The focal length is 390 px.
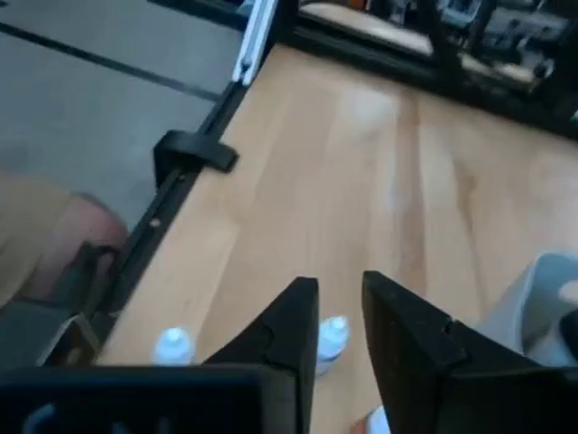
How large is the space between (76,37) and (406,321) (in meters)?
2.204

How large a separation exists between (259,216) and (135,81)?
1.691 m

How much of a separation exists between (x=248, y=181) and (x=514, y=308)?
0.651 feet

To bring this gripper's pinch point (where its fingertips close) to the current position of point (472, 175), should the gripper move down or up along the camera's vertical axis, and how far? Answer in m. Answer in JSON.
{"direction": "up", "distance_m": 0.060}

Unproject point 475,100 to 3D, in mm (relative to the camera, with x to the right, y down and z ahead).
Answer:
(226, -141, 466)

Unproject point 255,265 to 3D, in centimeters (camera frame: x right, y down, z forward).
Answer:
(-2.1, 3.2, 25.7)

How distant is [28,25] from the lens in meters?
1.825

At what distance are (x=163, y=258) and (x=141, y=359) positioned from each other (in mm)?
64

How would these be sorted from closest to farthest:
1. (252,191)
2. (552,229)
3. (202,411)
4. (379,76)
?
(202,411) < (252,191) < (552,229) < (379,76)

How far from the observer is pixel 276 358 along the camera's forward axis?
0.200 ft

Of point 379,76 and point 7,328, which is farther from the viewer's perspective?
point 379,76

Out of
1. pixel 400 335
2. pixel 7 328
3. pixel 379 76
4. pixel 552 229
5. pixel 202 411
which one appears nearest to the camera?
pixel 202 411

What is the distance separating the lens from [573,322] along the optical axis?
0.190 metres

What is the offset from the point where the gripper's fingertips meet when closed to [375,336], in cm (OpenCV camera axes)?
(0.6, 0.9, -1.7)

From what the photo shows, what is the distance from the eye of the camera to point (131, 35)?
1.954m

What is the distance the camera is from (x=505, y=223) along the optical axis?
34.1 centimetres

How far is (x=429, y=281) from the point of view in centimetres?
28.0

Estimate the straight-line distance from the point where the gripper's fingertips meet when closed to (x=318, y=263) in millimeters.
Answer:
161

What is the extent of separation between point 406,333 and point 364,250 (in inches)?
8.50

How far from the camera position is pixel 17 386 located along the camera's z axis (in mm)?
37

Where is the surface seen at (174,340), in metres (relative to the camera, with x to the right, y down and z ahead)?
(-0.049, 0.053, 0.169)

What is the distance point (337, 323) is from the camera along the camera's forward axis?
0.620ft

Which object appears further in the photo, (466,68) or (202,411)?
(466,68)

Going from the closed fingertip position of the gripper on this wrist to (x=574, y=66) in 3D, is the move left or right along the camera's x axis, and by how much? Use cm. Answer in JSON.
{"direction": "right", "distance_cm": 15.6}

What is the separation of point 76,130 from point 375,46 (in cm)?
131.5

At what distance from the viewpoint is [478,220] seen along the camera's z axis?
0.337 m
